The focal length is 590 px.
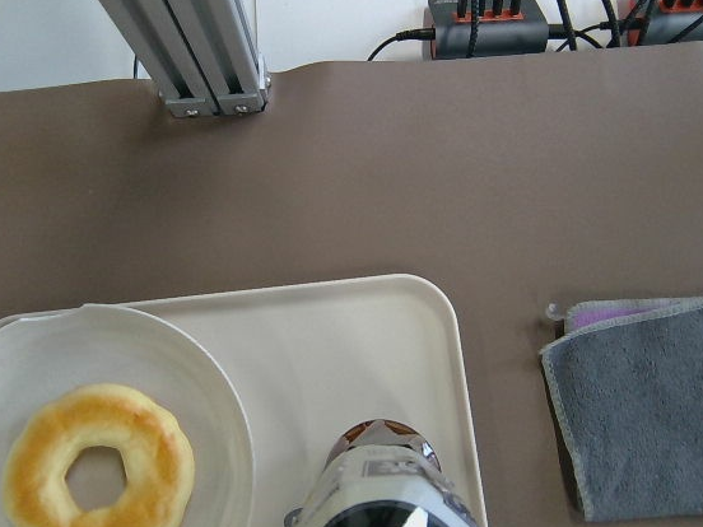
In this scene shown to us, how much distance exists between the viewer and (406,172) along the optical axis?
15.50 inches

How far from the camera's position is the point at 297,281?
0.380m

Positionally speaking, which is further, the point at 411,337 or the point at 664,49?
the point at 664,49

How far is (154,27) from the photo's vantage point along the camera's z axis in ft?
0.997

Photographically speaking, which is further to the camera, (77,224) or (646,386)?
(77,224)

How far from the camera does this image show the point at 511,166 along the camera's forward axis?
394 millimetres

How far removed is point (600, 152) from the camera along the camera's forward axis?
1.299 ft

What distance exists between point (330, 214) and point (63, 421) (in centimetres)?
20.1

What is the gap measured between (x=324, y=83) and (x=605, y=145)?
7.64 inches

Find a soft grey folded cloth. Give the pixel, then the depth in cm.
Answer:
(652, 400), 35.9 cm

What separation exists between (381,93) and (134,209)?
18.5 centimetres

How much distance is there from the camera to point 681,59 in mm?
408

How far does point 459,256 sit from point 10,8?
0.473 meters

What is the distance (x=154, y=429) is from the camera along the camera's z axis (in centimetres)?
33.1

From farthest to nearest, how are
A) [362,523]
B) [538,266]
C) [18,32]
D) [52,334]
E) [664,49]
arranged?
1. [18,32]
2. [664,49]
3. [538,266]
4. [52,334]
5. [362,523]

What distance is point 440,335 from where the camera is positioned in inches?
14.64

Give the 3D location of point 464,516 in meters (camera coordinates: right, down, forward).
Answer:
(0.038, 0.085, 0.201)

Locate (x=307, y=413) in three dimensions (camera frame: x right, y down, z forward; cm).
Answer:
(-2.7, 9.2, 36.4)
